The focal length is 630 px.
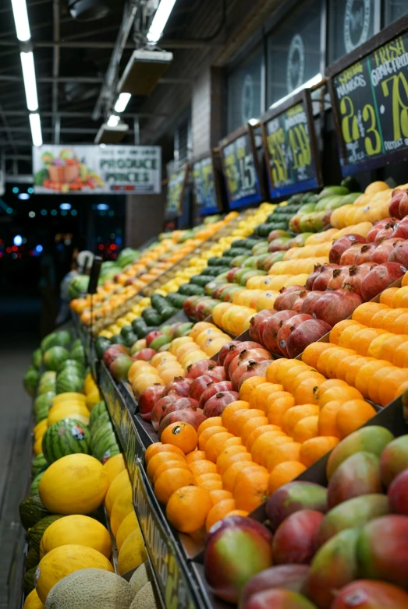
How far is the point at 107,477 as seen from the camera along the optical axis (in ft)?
10.2

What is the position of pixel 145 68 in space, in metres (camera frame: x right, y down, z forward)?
(-0.58, -2.35, 6.29)

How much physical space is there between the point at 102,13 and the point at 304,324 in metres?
5.88

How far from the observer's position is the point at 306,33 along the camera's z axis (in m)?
6.74

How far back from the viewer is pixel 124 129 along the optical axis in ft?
33.6

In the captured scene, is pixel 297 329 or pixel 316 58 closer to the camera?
pixel 297 329

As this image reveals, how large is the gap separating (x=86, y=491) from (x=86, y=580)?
34.2 inches

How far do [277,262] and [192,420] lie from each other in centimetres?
187

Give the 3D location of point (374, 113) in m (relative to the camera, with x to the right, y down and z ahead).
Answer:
(1.11, -1.25, 4.12)

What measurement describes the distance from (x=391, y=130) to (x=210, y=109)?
19.6ft

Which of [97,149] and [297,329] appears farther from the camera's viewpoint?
[97,149]

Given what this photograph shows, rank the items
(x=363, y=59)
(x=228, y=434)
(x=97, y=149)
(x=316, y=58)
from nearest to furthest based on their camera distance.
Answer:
(x=228, y=434) < (x=363, y=59) < (x=316, y=58) < (x=97, y=149)

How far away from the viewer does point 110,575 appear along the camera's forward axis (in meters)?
2.21

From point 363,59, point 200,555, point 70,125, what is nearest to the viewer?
point 200,555

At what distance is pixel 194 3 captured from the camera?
31.8 ft

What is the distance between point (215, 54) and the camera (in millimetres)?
8930

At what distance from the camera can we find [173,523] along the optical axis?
67.9 inches

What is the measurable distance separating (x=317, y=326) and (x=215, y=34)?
649 centimetres

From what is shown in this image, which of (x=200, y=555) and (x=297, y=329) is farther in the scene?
(x=297, y=329)

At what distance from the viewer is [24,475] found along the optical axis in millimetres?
5297

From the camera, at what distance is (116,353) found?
13.9 ft

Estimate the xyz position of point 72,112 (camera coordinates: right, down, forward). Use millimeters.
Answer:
(-3385, -4966, 16328)

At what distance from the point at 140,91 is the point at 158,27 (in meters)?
0.87
